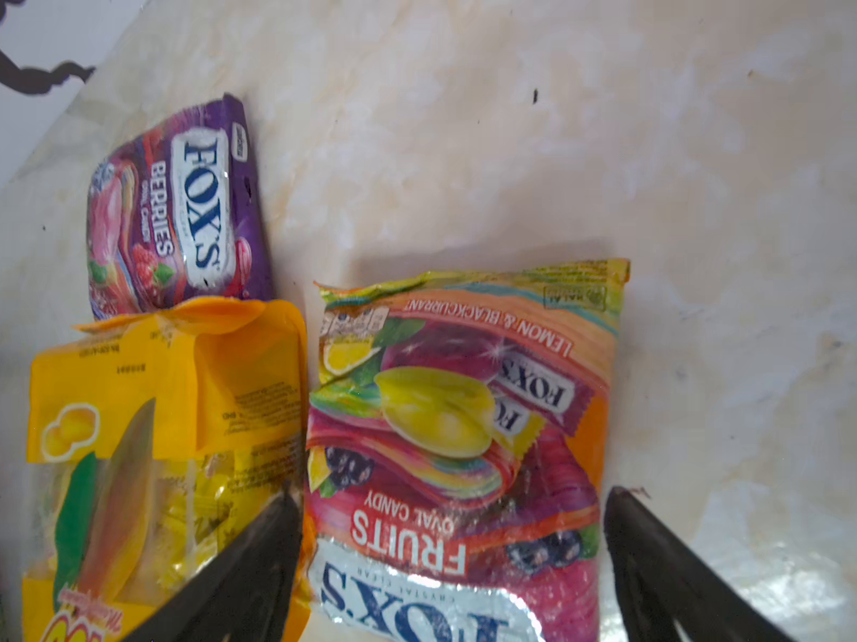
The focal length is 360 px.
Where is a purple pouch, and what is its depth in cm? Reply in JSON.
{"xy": [173, 219], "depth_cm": 21.3}
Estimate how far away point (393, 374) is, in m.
0.134
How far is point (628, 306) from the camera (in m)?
0.140
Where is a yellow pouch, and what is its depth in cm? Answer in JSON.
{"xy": [166, 404], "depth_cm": 15.2}
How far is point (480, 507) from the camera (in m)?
0.119
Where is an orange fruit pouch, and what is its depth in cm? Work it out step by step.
Pixel: (459, 411)
Edges: (307, 433), (603, 458)
Apparent size = sqrt((603 - 307)^2 + (458 - 433)^2) = 297 px
Actual size: about 10.9 cm
Distance = focal length * actual size / apparent size = 360 * 10.9 / 297 = 13.2 cm
